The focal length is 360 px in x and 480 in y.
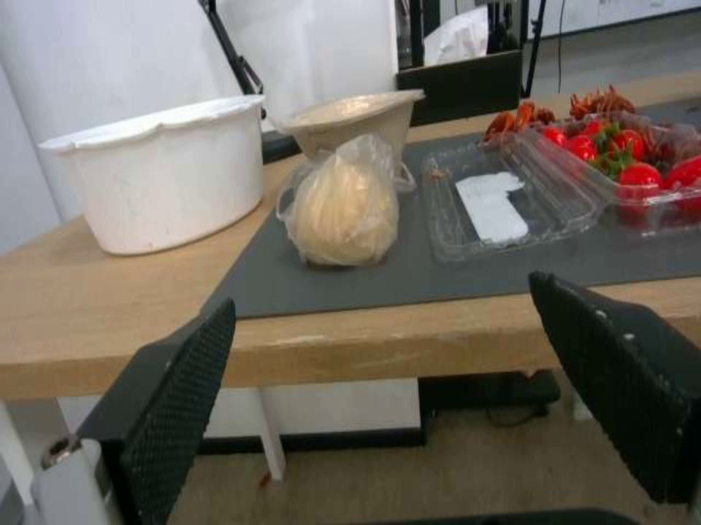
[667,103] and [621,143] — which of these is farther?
[667,103]

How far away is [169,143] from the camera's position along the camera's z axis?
0.319 metres

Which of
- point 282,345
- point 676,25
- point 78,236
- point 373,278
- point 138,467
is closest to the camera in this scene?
point 138,467

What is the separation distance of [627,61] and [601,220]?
2.926 m

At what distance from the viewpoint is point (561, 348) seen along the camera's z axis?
0.100 meters

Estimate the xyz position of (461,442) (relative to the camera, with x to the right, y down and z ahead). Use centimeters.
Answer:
(33.6, 39.9, 106.8)

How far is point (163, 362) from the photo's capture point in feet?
0.283

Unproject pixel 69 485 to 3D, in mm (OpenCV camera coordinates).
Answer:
(-50, 29, 62)

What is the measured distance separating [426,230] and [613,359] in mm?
215

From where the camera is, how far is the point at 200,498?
1.055 metres

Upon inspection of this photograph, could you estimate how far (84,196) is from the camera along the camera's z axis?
13.47 inches

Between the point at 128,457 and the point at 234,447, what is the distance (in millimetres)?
1204

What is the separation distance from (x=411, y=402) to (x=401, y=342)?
35.26 inches

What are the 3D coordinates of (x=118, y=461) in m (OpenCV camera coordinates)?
(-0.045, 0.029, 0.069)

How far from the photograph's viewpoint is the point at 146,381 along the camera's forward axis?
0.266 ft

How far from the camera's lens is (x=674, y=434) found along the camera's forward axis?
65 mm

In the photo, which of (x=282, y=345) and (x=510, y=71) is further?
(x=510, y=71)

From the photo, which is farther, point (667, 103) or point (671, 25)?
point (671, 25)

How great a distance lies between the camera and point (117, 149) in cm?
30.9

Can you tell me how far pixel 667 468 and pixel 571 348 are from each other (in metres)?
0.030

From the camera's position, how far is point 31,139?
84.9 cm

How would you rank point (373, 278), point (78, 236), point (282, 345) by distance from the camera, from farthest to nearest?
1. point (78, 236)
2. point (373, 278)
3. point (282, 345)

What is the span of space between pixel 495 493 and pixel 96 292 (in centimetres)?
96.9
